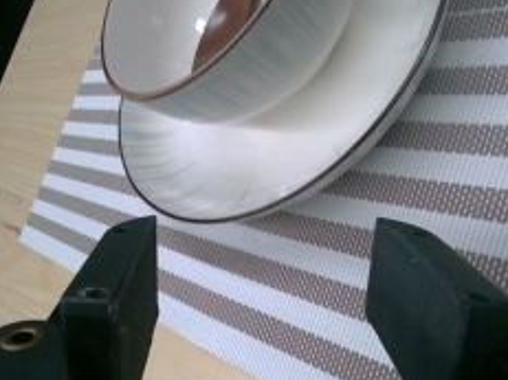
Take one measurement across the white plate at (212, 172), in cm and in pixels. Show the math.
Physical span ≈ 14.8 cm
Edge pixels: (140, 194), (445, 9)
Apparent span = √((445 − 140)² + (194 − 9)²) = 357 px
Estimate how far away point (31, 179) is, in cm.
40.4
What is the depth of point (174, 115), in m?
0.188
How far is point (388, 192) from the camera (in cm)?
18.3
